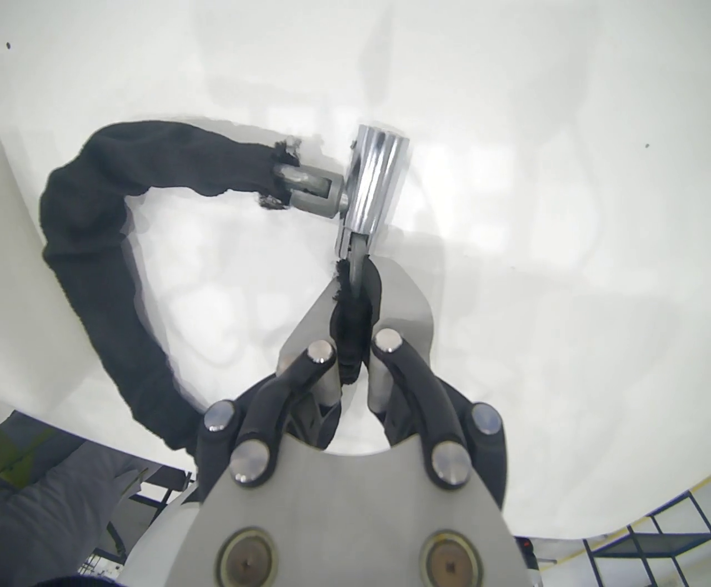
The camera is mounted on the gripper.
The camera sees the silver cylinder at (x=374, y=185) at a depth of 9.0 cm.
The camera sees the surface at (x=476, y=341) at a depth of 13.4 cm.
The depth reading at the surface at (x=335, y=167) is 10.1 cm.
